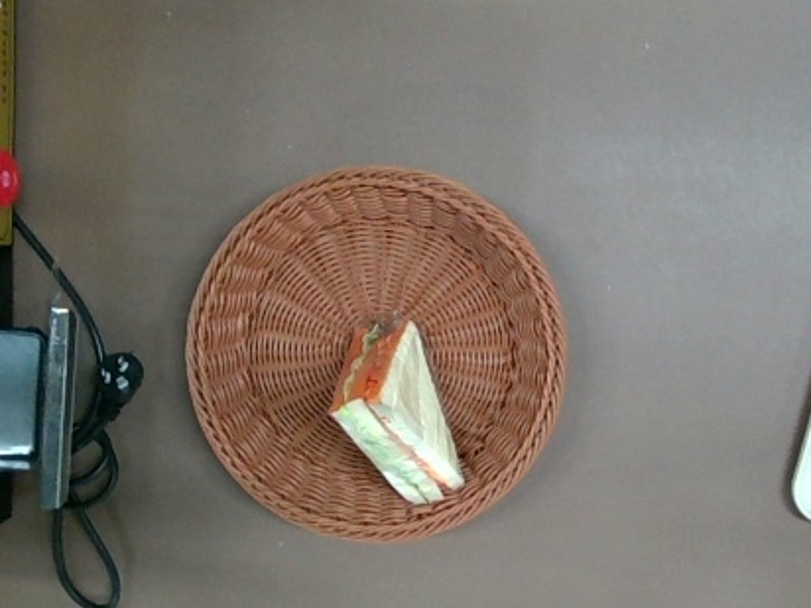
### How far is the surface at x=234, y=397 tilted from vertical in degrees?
44

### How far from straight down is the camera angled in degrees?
4

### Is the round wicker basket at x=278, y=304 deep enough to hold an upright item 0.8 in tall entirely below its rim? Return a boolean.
true

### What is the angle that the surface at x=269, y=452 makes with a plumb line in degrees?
45

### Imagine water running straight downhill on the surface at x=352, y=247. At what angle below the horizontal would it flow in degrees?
10

